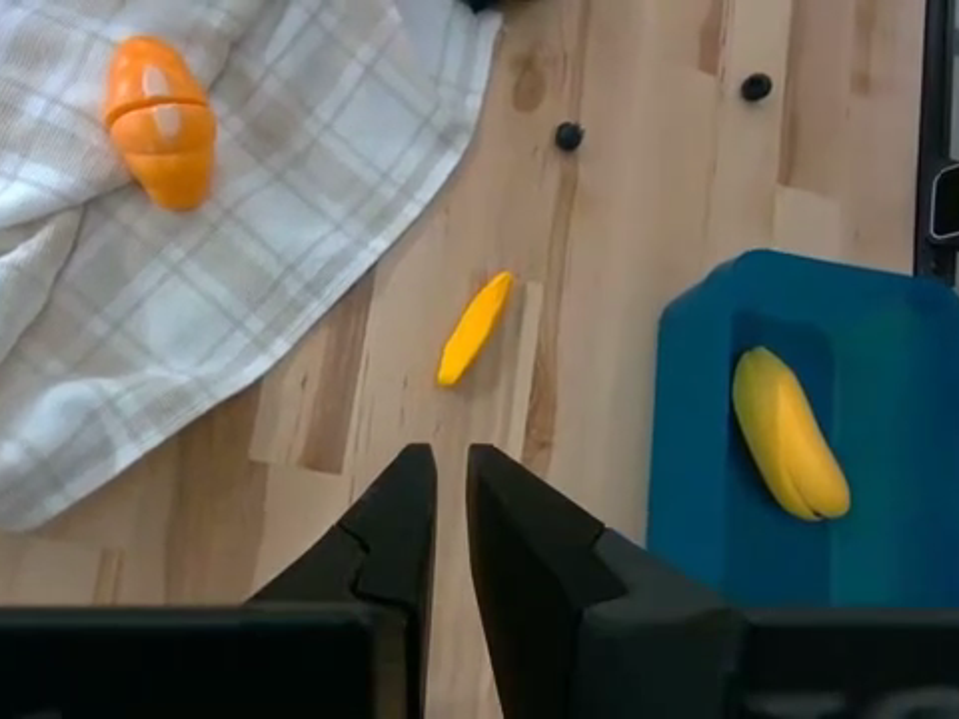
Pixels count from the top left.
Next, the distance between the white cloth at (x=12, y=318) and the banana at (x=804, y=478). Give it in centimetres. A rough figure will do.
37
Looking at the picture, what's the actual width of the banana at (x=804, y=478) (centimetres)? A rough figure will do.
3
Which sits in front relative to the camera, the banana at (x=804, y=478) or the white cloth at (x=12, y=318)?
white cloth
